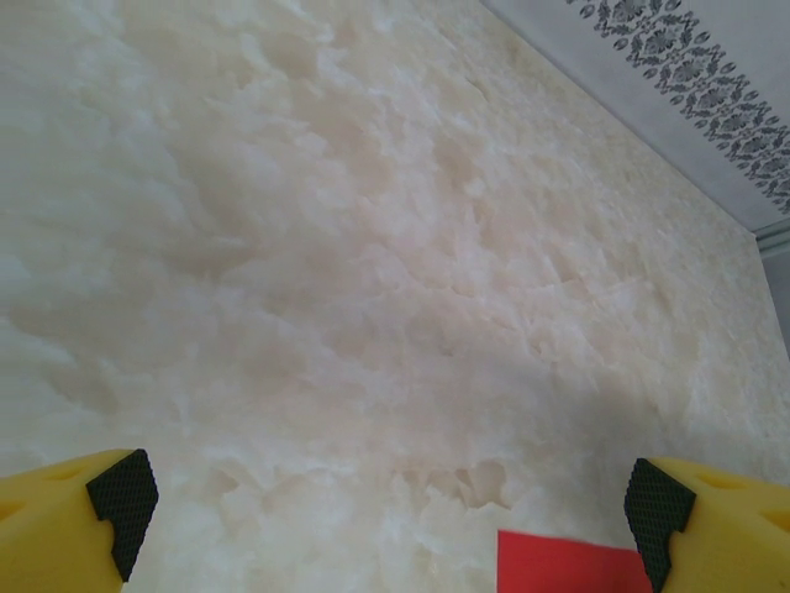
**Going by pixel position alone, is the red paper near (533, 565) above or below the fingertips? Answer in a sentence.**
The red paper near (533, 565) appears below the fingertips in the 2D image.

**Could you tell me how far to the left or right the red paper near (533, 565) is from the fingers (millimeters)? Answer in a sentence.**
For the fingers to line up with the red paper near (533, 565), the hand should shift 84 millimeters right.

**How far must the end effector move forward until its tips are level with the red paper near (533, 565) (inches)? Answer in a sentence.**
The along-axis distance from the fingertips to the red paper near (533, 565) works out to 4.5 inches.

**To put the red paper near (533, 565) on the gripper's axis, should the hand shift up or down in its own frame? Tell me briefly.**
Shift down.

